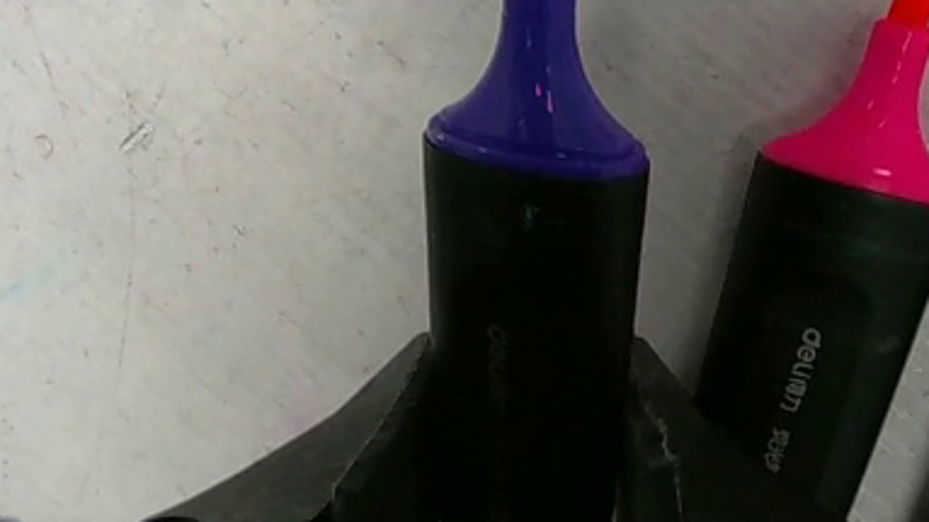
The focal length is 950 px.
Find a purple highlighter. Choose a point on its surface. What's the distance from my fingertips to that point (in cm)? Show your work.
Where the fingertips would meet: at (532, 360), depth ~ 14.9 cm
Purple highlighter: at (537, 178), depth ~ 10.5 cm
Forward = object depth - fingertip depth = 10.5 - 14.9 = -4.4 cm
Right of the fingertips ~ 0.2 cm
Down from the fingertips ~ -2.5 cm
Distance = sqrt(forward**2 + right**2 + down**2) = sqrt((-4.4)**2 + 0.2**2 + (-2.5)**2) = 5.1 cm
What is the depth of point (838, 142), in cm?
12.4
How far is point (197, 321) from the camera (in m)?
0.170
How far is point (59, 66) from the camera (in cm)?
16.8
